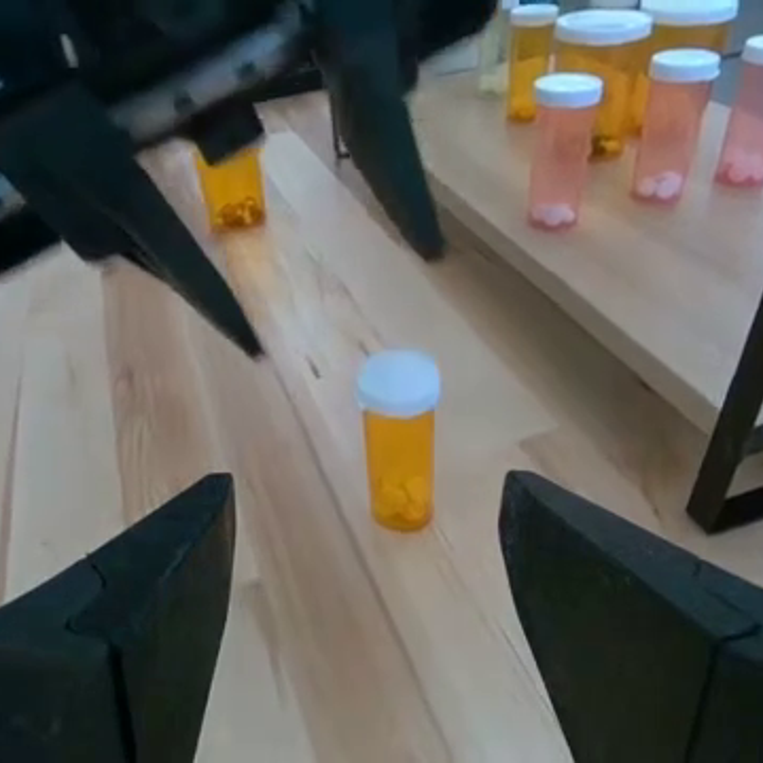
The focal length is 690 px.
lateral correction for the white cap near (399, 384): right
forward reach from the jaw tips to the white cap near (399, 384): 10 cm
